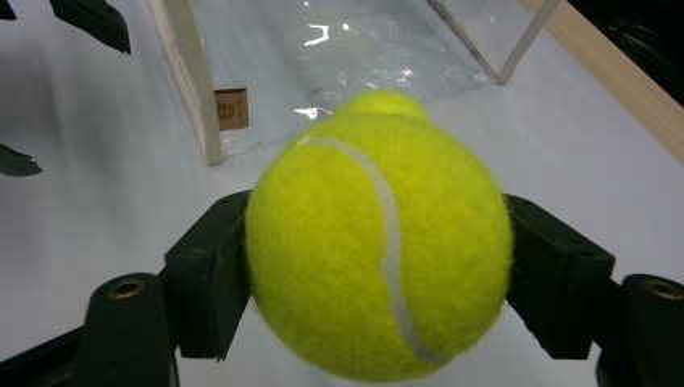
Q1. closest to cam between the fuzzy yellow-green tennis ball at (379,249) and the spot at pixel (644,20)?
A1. The fuzzy yellow-green tennis ball at (379,249)

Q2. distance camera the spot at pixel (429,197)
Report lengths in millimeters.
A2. Approx. 66 millimeters

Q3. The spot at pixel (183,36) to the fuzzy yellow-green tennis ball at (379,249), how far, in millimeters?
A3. Approx. 130 millimeters

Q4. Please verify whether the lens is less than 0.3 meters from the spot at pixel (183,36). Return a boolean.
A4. True

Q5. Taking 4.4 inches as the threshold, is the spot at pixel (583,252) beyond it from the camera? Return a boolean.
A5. False

